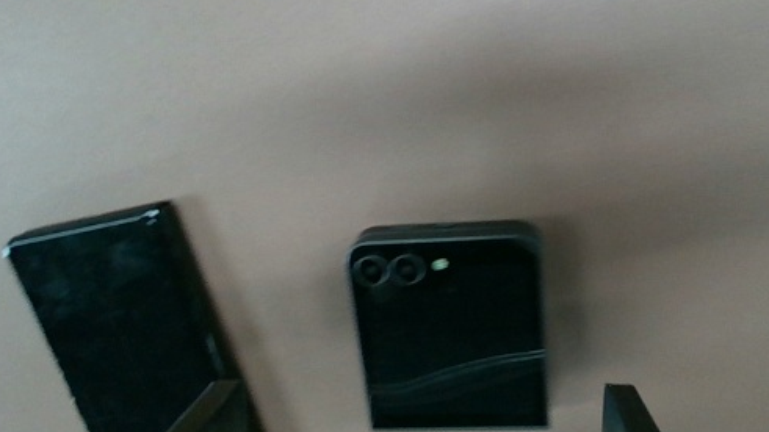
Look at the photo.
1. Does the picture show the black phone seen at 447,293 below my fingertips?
no
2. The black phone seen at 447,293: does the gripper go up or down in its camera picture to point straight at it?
up
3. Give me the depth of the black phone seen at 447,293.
221 millimeters
